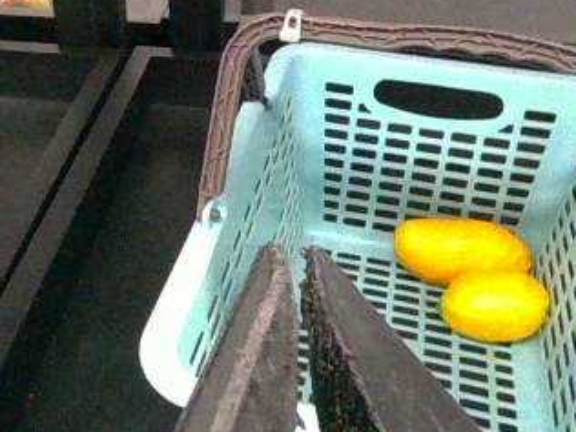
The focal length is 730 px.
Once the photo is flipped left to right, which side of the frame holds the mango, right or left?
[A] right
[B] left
[B]
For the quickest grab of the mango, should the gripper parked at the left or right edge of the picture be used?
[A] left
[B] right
[B]
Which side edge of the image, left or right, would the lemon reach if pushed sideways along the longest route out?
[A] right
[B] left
[B]
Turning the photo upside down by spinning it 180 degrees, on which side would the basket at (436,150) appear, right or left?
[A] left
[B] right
[A]
